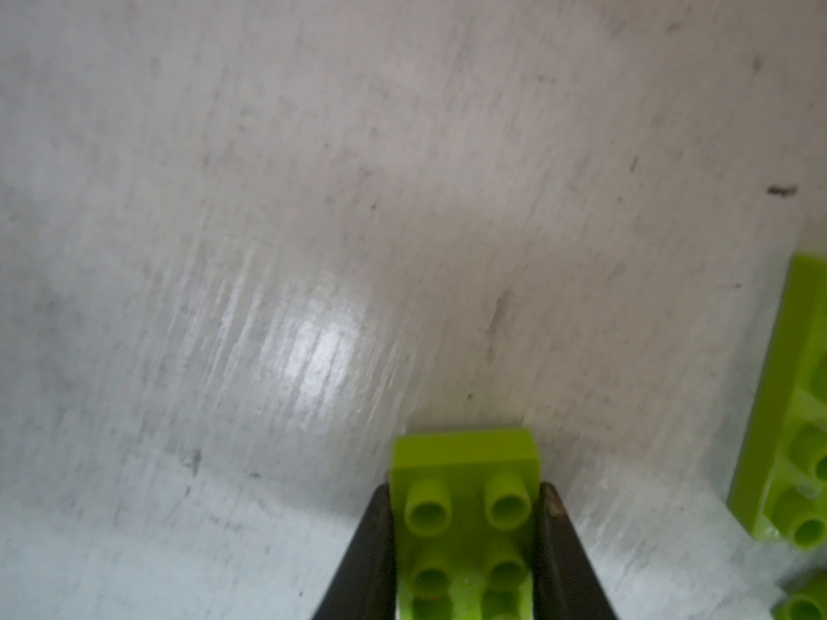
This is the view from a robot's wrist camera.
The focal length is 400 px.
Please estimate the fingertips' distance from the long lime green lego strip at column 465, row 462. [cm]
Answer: 1.9cm
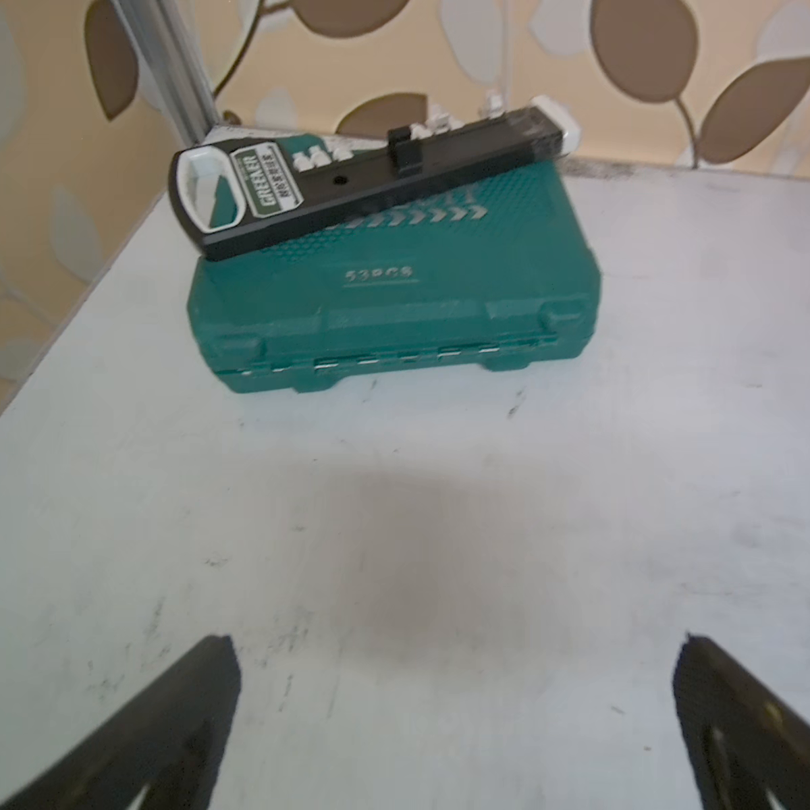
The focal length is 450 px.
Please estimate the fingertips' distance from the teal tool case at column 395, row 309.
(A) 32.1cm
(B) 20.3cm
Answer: (B)
